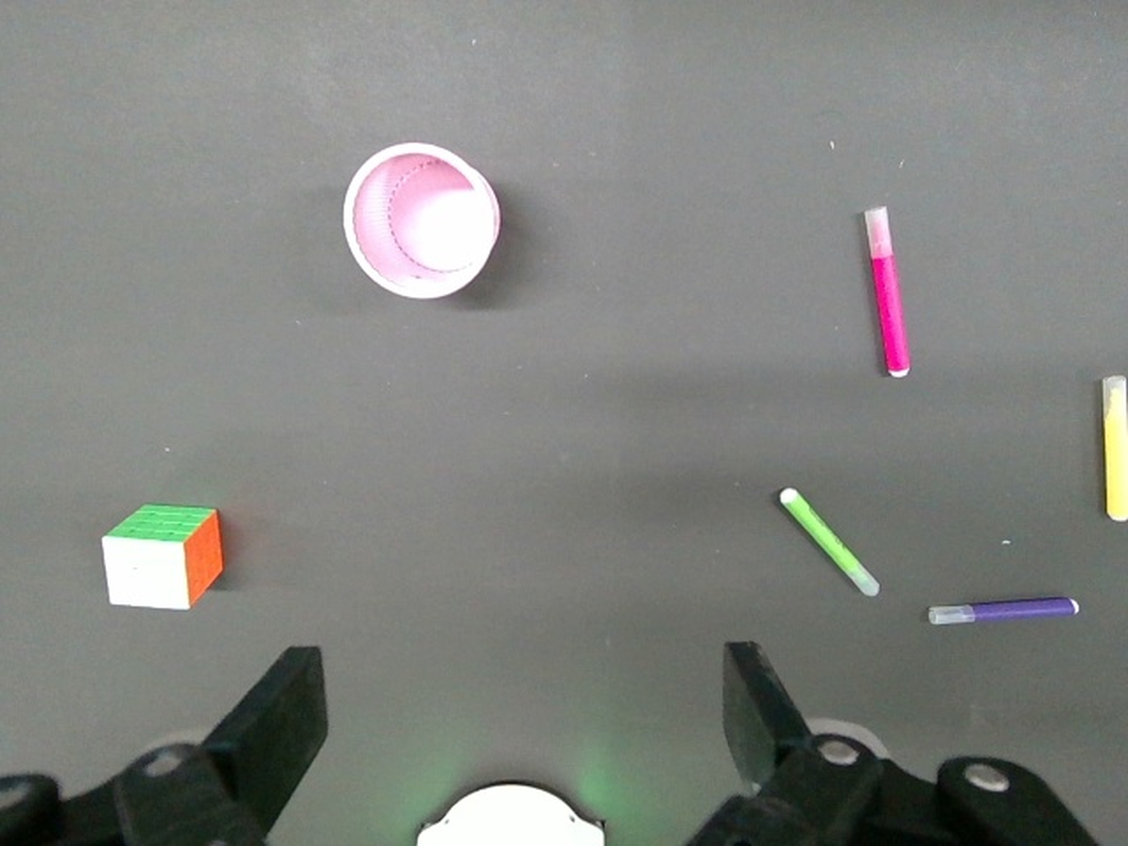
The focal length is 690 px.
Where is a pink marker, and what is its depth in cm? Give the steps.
Pixel: (887, 293)
Opposite edges: (875, 208), (899, 375)
Span in the image = √((899 - 875)² + (375 - 208)²) = 169 px
Physical span ≈ 13.1 cm
Distance from the camera = focal length · physical span / span in the image = 690 · 13.1 / 169 = 53.5 cm
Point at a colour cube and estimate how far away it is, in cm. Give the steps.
Pixel: (163, 556)
Opposite edges: (163, 504), (163, 608)
Span in the image = 608 - 504 = 104 px
Physical span ≈ 8.5 cm
Distance from the camera = focal length · physical span / span in the image = 690 · 8.5 / 104 = 56.4 cm
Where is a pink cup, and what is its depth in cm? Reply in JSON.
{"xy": [422, 222], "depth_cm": 49.9}
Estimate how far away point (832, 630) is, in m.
0.63
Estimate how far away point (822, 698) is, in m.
0.65
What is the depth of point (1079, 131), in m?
0.49
